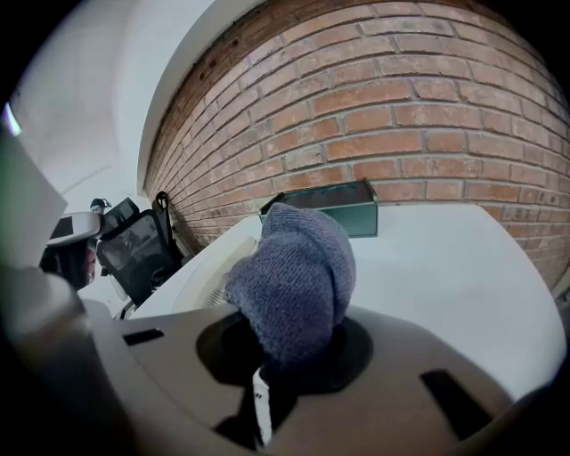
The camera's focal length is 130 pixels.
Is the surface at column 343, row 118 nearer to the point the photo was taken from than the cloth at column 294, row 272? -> No.
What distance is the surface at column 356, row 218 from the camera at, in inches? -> 8.7
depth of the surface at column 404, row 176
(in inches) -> 9.8
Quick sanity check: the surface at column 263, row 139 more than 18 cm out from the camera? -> Yes.
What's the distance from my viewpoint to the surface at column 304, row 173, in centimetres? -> 36.7
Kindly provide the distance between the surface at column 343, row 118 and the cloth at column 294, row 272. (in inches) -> 13.9
